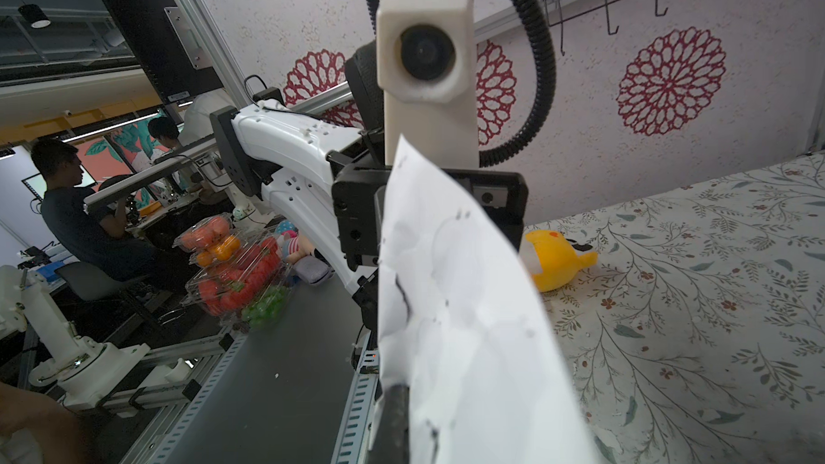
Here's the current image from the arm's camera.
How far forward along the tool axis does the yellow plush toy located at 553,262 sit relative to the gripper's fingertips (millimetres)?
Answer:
324 millimetres.
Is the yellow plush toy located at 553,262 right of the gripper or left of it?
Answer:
Right.
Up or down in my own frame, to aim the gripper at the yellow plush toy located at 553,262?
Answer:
Down.
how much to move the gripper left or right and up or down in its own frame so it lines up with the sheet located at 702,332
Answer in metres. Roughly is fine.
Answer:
Right 0.35 metres, down 0.18 metres.
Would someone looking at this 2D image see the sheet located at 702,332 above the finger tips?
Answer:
Yes.
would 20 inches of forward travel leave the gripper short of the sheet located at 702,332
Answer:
No.
